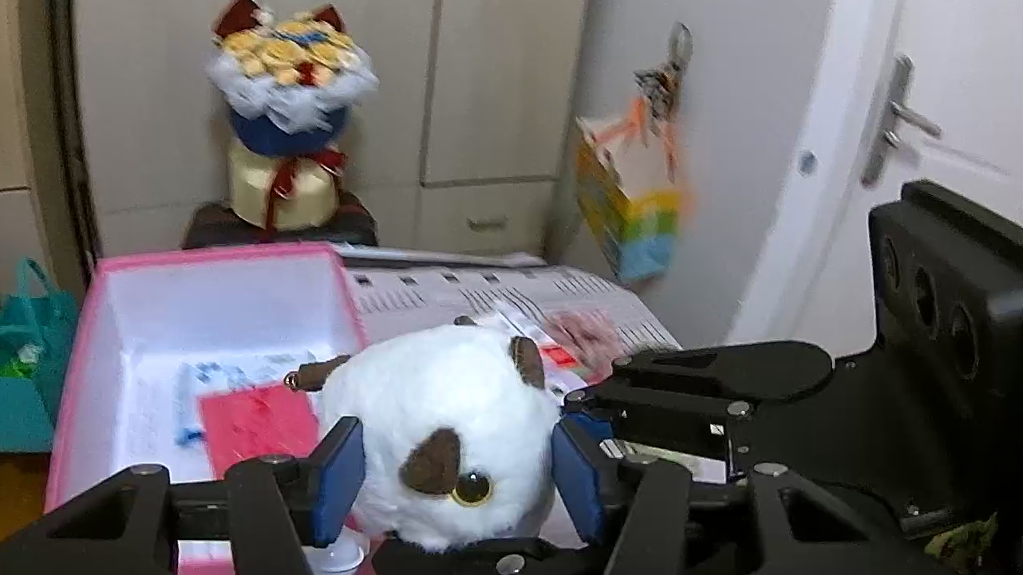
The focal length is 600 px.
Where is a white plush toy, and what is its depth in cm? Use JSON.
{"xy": [455, 411], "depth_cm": 14.7}
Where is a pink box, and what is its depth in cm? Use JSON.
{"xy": [246, 306], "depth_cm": 50.6}
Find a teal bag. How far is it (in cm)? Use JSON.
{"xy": [11, 399], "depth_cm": 83.9}
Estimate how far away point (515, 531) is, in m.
0.15
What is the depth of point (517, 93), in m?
1.28
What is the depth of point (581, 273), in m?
0.78
